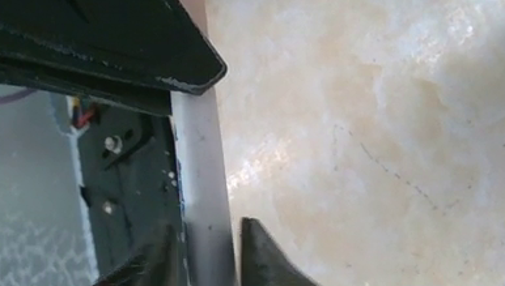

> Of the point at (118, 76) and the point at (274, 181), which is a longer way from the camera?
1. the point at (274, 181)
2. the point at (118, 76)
1
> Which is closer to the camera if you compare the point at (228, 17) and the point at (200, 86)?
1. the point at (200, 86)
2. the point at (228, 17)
1
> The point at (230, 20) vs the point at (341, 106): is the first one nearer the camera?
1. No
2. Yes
1
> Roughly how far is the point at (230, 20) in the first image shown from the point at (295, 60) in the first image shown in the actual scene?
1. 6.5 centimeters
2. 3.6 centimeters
1
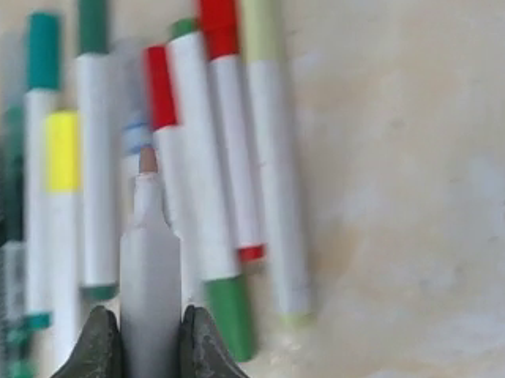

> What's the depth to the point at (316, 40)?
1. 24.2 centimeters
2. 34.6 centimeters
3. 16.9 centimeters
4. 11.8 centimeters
1
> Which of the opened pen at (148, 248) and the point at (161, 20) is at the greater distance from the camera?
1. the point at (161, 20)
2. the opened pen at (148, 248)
1
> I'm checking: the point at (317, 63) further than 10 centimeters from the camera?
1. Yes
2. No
1
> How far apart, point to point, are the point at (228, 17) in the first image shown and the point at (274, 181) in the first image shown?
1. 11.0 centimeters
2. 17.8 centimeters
1
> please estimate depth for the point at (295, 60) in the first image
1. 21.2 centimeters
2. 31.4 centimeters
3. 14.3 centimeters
2
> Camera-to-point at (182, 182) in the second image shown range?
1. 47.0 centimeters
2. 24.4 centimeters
2
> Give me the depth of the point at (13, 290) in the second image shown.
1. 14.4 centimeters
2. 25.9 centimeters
2
